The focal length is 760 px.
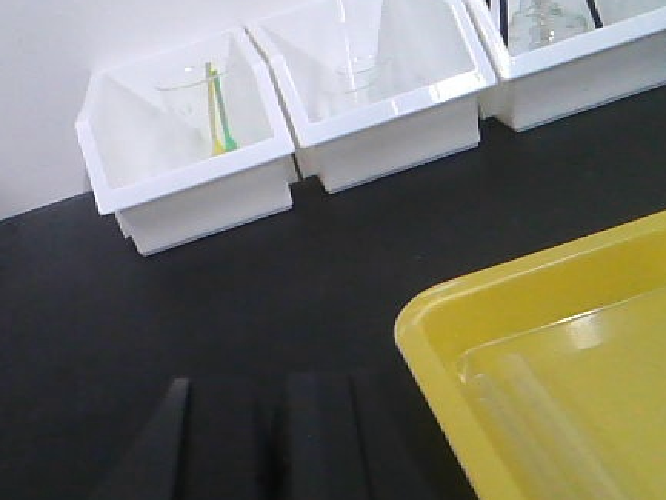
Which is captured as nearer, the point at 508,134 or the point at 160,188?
the point at 160,188

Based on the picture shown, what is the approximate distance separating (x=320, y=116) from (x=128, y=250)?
0.850 ft

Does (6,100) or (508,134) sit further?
(6,100)

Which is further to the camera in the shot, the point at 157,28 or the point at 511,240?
the point at 157,28

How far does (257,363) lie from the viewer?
43.8 cm

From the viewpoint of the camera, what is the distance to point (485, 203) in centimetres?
53.8

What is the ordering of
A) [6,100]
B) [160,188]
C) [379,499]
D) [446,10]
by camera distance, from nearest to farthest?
[379,499] < [160,188] < [446,10] < [6,100]

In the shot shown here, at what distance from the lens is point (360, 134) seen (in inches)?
23.08

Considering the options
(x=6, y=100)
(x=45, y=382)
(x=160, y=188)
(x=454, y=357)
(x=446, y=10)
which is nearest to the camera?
(x=454, y=357)

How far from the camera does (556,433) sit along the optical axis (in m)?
0.341

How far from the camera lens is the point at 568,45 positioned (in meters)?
0.588

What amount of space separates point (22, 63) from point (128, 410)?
1.424 feet

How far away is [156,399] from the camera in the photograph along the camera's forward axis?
0.431m

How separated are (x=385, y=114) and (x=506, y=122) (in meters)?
0.122

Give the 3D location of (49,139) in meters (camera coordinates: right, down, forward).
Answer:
(-0.287, -0.112, 0.749)

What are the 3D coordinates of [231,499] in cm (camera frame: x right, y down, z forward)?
(-1.2, 2.8, 8.6)

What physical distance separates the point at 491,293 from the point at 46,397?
27.5 cm

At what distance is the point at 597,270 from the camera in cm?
40.1

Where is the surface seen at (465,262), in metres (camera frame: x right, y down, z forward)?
(0.082, 0.008, 0.480)

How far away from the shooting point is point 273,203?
0.604 meters

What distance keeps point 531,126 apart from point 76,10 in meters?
0.429

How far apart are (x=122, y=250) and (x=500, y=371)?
0.361 meters

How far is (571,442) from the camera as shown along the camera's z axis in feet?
1.098
